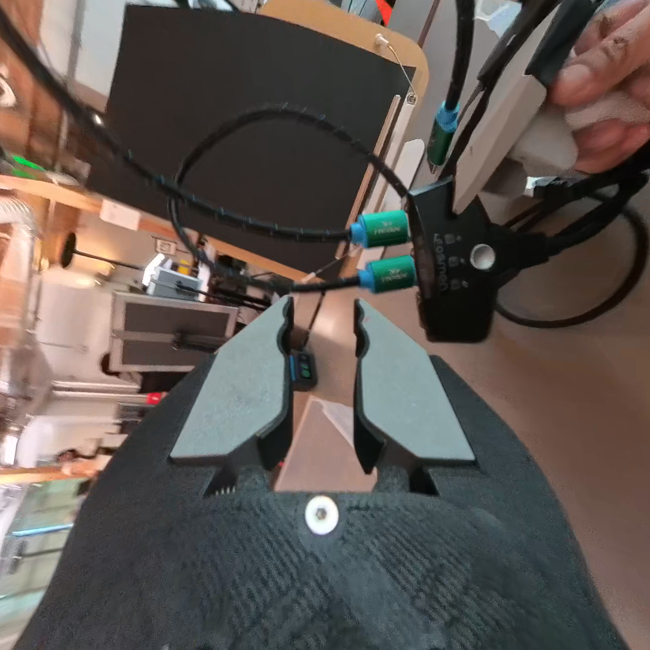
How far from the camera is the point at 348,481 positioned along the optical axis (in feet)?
1.353

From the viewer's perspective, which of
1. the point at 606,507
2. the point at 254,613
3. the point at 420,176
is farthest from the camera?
the point at 420,176

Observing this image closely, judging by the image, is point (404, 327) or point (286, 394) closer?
point (286, 394)

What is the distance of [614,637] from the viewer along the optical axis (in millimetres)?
40

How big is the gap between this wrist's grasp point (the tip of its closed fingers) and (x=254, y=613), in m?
0.127

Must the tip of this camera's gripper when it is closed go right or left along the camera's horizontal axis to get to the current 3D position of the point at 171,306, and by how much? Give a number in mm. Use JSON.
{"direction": "left", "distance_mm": 417}

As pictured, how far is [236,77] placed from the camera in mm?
367

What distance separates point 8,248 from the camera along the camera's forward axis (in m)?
3.822

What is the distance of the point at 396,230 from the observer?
0.154 meters

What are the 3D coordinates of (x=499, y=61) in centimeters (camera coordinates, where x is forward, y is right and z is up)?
(17.0, 10.9, 16.4)

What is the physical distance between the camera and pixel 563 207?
0.263 m

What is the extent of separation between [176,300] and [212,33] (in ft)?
1.852

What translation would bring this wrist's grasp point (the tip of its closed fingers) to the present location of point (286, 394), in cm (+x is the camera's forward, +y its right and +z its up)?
(-7.4, -1.1, -3.5)

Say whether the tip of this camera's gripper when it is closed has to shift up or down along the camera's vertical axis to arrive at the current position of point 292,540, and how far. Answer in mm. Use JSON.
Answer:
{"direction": "down", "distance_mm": 52}

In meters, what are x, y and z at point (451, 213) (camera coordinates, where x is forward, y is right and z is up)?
(0.154, 0.072, 0.063)

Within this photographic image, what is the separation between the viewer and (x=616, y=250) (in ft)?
0.743

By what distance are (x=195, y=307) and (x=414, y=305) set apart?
2.052 feet

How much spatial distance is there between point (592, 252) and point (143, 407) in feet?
8.102

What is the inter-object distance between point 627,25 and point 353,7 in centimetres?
325.6

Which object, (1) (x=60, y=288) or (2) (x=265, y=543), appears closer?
(2) (x=265, y=543)

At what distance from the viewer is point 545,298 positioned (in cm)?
26.0

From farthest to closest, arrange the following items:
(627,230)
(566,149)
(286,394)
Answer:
(627,230) > (566,149) > (286,394)

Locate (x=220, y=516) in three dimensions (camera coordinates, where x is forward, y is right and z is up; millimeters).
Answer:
(50, -19, -35)

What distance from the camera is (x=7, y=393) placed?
4.436m

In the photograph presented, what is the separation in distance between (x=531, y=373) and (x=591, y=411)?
0.159ft

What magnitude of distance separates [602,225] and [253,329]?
25.6 centimetres

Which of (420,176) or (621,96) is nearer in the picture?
(621,96)
